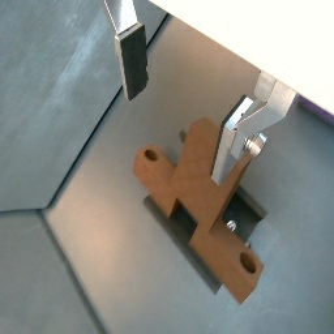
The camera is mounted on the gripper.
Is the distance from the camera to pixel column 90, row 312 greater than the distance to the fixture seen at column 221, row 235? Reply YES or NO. YES
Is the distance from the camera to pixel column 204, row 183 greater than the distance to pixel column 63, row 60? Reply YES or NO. NO
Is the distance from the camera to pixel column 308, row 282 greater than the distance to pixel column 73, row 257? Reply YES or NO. NO
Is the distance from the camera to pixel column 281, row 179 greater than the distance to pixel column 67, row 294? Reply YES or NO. NO
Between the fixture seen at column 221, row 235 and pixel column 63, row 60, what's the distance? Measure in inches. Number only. 11.9
